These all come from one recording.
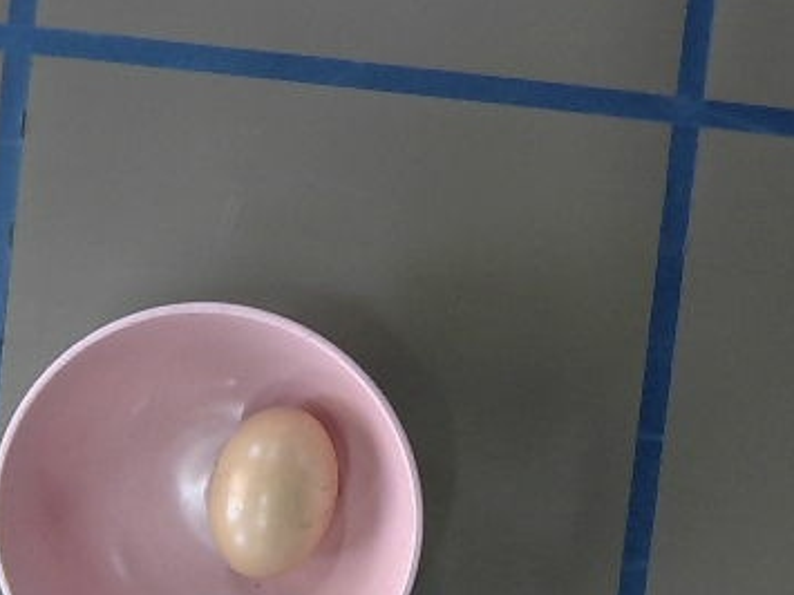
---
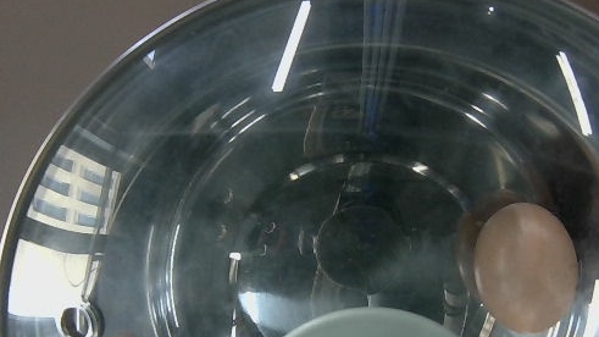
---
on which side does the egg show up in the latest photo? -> right
